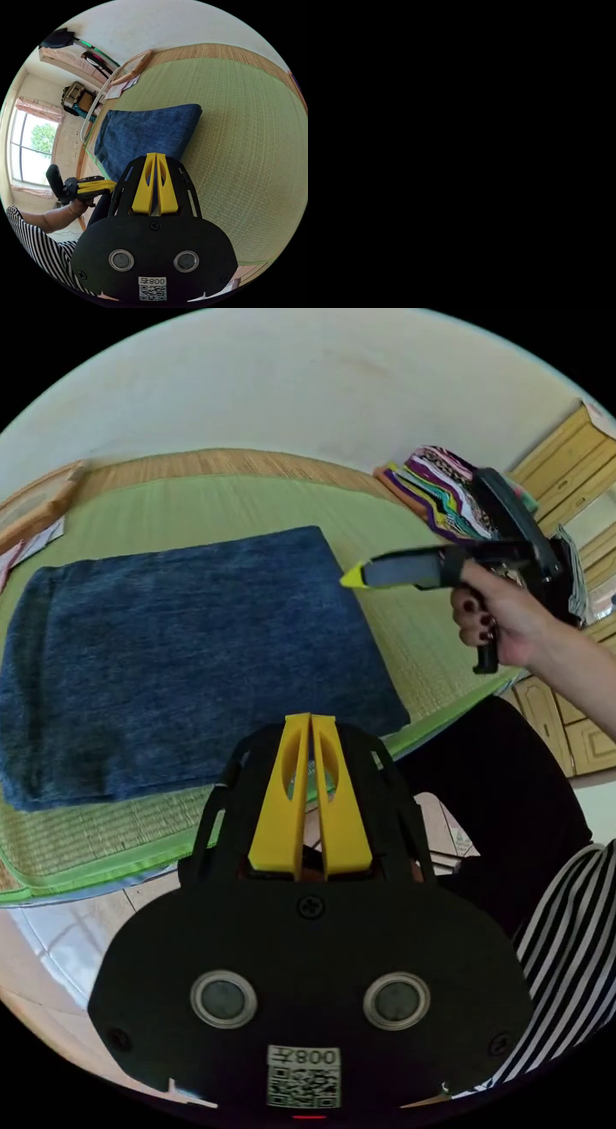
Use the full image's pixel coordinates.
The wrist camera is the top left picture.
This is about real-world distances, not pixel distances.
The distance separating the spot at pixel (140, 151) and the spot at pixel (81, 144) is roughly 409.1 cm.
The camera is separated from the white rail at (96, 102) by 86.2 cm.
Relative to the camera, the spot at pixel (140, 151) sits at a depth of 34.2 cm.
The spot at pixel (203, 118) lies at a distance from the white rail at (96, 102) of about 120.7 cm.
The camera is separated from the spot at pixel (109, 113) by 49.4 cm.
